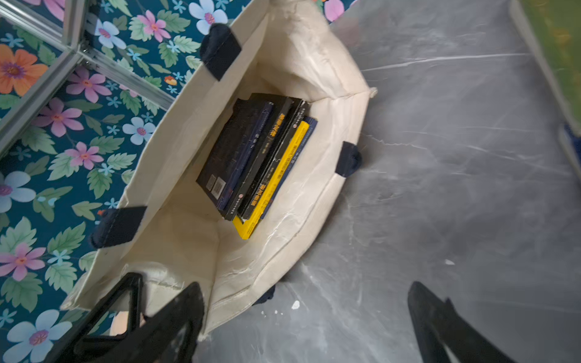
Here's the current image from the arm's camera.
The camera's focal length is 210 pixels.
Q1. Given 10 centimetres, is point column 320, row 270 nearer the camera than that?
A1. no

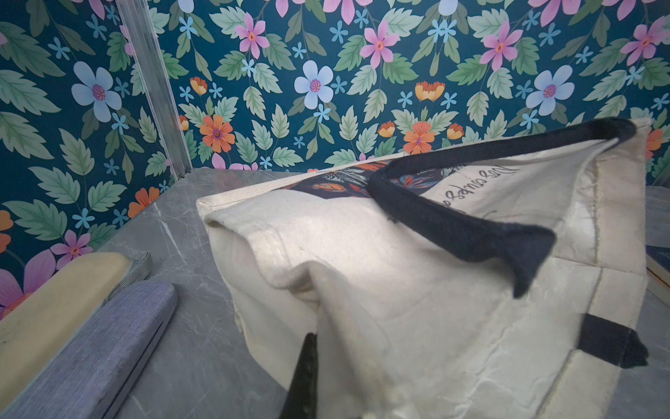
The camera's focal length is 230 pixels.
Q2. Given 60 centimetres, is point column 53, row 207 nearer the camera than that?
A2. yes

